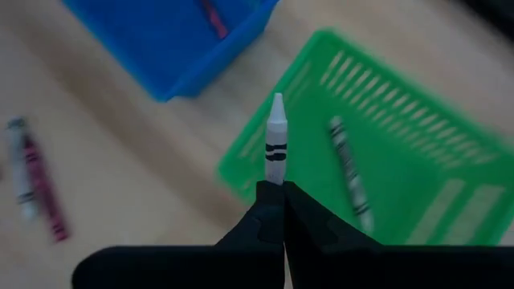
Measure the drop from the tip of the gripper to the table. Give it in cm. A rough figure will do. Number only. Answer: 10
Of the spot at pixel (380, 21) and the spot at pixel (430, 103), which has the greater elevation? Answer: spot at pixel (430, 103)
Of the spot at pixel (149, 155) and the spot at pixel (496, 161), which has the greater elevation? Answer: spot at pixel (496, 161)
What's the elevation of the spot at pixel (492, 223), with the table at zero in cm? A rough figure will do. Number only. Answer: 5
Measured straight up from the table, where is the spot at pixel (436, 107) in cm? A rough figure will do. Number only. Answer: 6
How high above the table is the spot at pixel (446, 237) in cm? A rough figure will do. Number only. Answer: 3
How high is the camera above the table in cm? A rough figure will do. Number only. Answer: 21
